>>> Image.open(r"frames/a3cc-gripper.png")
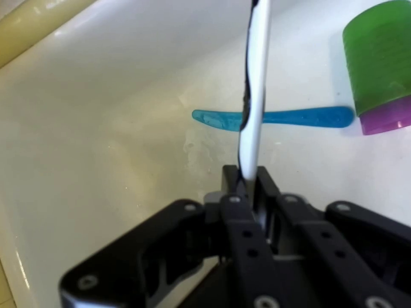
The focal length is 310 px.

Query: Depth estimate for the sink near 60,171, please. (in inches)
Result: 13.8
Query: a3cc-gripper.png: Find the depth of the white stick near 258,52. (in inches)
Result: 5.6
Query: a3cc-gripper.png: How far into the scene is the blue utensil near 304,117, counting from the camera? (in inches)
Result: 13.7
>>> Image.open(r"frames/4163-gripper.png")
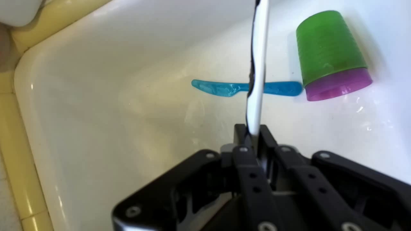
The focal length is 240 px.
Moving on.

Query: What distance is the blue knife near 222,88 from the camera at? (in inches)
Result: 15.2
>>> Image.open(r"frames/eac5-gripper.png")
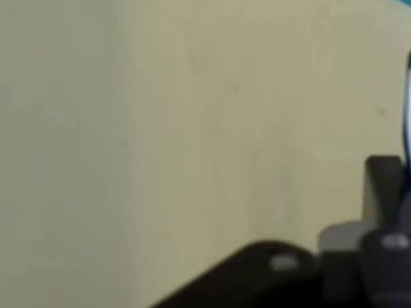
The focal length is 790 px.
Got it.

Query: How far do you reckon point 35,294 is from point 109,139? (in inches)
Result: 3.8
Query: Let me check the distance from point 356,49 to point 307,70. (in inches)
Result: 1.1
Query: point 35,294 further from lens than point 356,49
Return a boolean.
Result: false
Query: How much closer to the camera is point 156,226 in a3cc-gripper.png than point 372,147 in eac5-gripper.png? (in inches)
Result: 10.6
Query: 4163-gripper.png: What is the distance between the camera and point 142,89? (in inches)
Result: 16.7
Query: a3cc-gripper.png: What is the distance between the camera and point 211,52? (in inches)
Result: 13.9
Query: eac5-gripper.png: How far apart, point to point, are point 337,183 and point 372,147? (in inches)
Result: 1.0
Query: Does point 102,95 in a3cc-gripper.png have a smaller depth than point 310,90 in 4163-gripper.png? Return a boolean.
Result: false
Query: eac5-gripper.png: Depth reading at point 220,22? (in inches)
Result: 16.6
